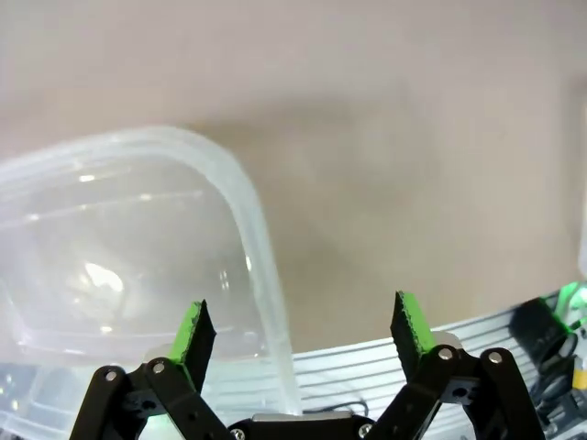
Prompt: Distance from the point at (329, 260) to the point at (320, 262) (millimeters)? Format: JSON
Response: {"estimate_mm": 6}

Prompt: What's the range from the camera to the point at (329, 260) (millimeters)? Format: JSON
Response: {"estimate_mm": 224}

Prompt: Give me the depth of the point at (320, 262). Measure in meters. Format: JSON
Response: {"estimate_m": 0.225}

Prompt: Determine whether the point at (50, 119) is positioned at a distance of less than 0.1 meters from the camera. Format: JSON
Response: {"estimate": false}

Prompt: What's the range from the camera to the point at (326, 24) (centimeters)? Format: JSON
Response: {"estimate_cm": 16.8}

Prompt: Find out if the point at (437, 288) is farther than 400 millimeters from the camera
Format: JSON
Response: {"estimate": false}

